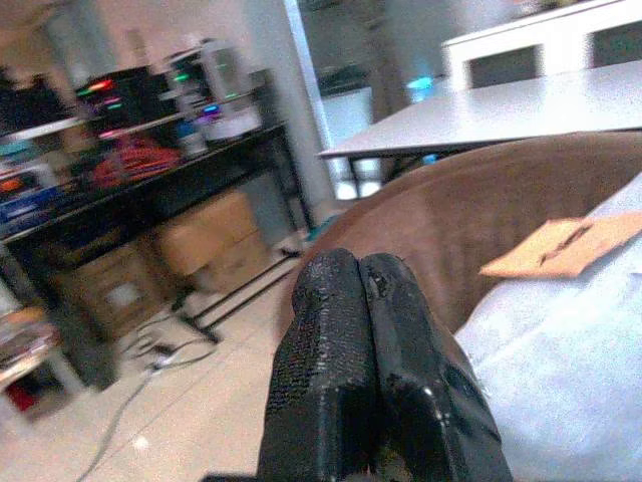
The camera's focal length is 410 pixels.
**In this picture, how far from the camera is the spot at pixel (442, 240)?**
About 27.0 inches.

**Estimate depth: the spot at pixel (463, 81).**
About 52.1 inches.

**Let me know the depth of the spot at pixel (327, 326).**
About 2.6 inches.

